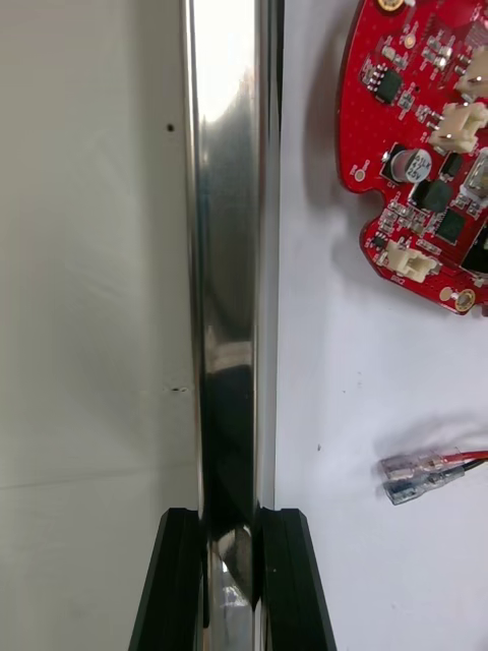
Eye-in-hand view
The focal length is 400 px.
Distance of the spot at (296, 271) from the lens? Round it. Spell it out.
Ten centimetres

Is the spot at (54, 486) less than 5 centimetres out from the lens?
No

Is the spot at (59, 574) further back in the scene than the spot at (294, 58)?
Yes

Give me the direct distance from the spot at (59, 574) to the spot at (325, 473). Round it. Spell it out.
Nine centimetres

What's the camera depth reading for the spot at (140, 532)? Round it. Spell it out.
Twelve centimetres

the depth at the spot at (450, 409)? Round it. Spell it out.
Twelve centimetres

